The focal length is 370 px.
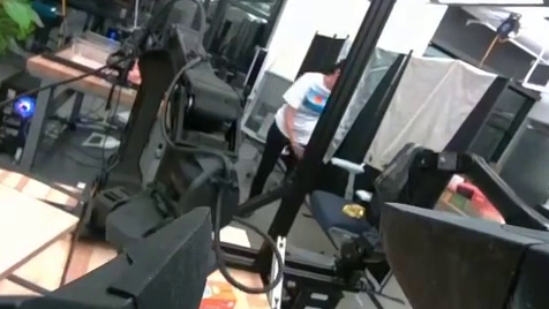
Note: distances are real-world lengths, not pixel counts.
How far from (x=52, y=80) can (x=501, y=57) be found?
488.7cm

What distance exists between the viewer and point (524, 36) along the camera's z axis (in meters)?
4.567

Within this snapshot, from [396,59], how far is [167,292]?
2.457m

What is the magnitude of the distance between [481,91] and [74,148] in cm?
285.3

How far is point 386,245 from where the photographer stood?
101 millimetres

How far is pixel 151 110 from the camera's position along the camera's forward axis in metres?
0.646

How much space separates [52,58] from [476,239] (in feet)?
6.605

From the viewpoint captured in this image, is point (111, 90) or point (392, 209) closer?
point (392, 209)

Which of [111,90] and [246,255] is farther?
[111,90]

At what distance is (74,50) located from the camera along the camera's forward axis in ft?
6.468

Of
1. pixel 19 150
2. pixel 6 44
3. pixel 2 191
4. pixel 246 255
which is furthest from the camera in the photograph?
pixel 19 150

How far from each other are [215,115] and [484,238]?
37.9 cm

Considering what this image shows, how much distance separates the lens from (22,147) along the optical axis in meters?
2.138

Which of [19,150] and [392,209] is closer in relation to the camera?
[392,209]

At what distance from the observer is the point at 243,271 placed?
0.890 metres

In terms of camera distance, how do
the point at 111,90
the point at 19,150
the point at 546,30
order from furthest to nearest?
the point at 546,30 > the point at 19,150 > the point at 111,90

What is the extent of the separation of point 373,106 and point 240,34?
2.039m

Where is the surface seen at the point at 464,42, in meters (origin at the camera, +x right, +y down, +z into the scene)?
(2.287, -1.357, 4.569)

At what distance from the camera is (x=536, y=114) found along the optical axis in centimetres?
469.1

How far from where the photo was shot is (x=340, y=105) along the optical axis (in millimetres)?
714

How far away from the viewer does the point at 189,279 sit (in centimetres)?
8.2

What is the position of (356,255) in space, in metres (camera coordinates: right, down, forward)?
(0.215, 0.264, 0.982)

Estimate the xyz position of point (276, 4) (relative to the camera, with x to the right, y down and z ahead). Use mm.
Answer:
(15, -1603, 3979)
